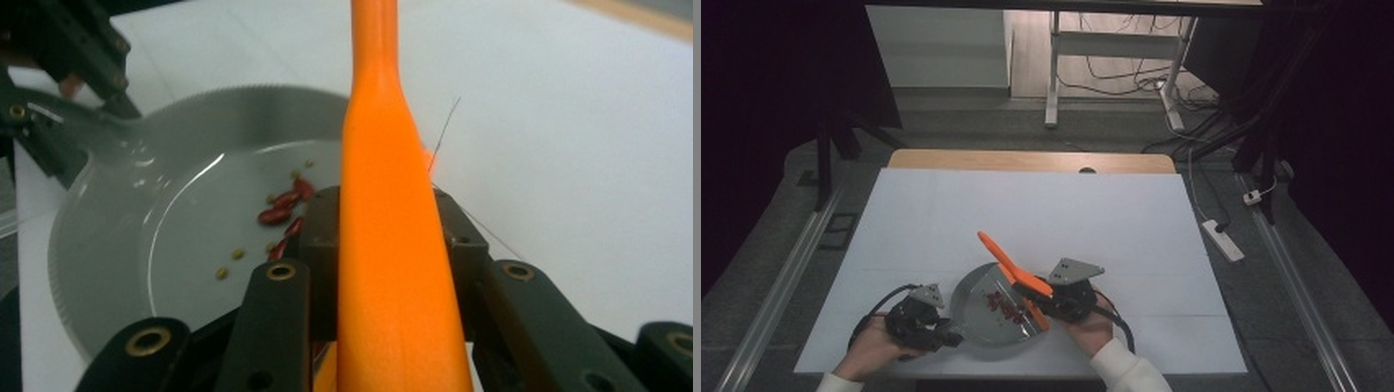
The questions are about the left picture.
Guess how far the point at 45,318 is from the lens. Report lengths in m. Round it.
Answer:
0.16
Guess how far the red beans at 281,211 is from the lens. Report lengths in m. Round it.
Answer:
0.20
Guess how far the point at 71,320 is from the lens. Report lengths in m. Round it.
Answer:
0.12
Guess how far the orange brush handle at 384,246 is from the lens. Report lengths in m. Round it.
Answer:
0.08
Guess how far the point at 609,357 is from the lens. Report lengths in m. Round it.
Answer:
0.05
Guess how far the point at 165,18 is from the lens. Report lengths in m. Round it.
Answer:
0.36
